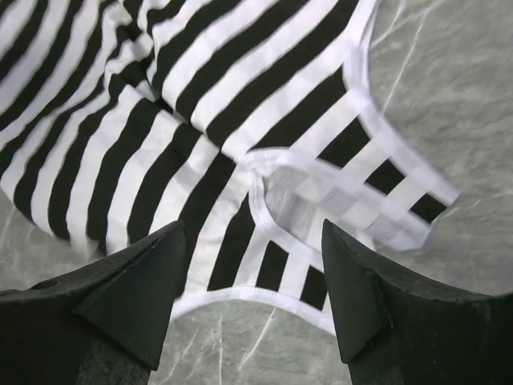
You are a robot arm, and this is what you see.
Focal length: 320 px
How far forward until the jaws are level with the fabric at pixel 225,116 in mm? 142 millimeters ahead.
to reach the fabric at pixel 225,116 do the jaws go right? Nope
